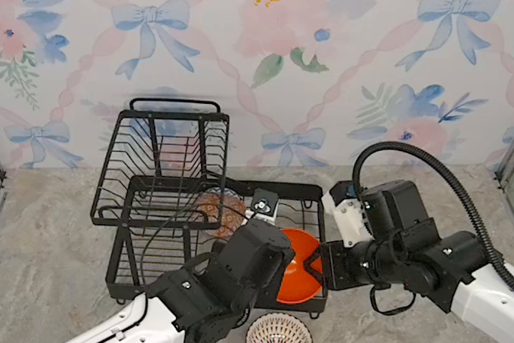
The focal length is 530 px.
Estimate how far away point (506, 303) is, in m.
0.52
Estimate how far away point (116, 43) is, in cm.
101.9
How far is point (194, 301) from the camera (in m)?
0.55
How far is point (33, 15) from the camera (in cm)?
97.1
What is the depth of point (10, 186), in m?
1.23
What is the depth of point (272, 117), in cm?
115.7
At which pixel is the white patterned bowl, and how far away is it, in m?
(275, 342), 0.948 m
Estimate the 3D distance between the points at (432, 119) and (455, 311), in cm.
70.9
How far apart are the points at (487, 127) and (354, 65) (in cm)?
35.4
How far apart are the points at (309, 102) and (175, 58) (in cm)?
29.6
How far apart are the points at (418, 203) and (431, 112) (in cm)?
61.0
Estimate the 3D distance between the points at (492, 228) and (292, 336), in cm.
52.5
